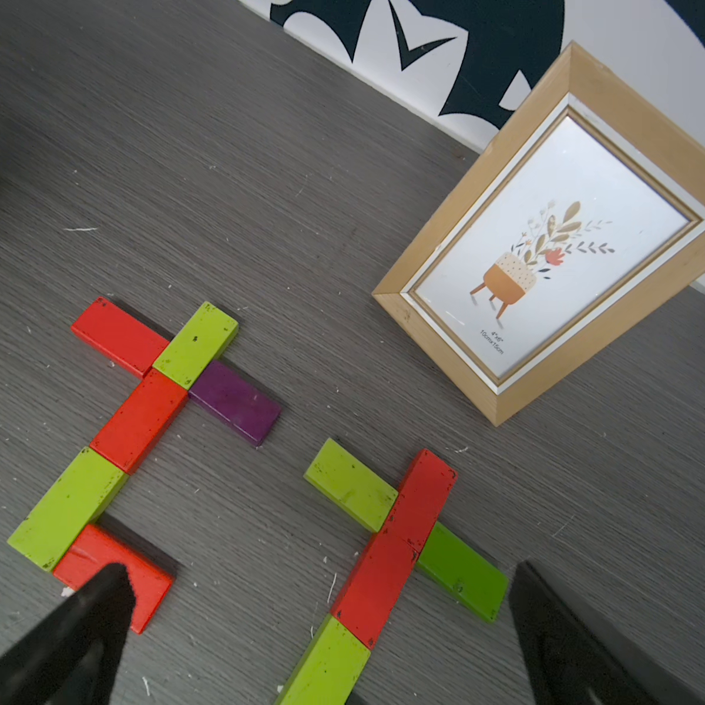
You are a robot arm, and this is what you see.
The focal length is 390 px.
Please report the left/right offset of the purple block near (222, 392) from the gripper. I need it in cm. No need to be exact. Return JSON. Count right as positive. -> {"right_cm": -7}
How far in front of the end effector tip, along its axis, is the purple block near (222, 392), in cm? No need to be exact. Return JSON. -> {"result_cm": 17}
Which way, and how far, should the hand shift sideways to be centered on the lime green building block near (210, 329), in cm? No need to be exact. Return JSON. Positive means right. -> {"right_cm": -9}
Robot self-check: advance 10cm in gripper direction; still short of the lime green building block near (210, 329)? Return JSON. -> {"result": true}
